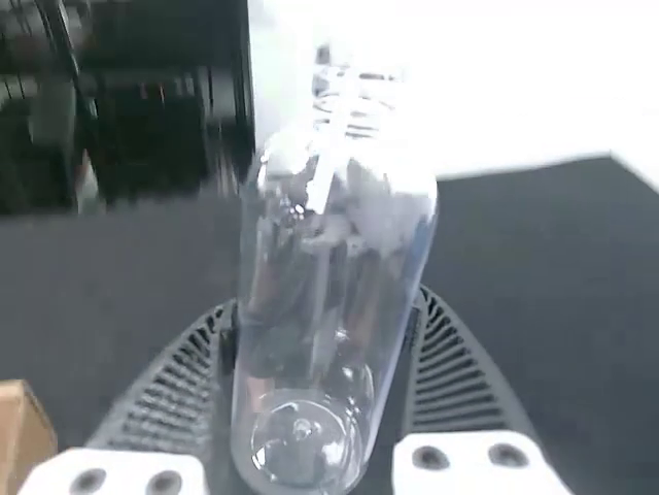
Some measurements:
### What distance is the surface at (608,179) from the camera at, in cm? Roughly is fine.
roughly 53 centimetres

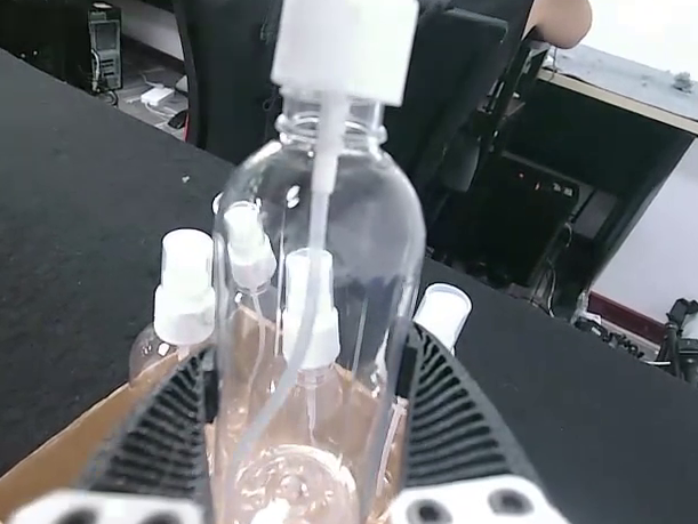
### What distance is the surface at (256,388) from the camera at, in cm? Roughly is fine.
roughly 11 centimetres

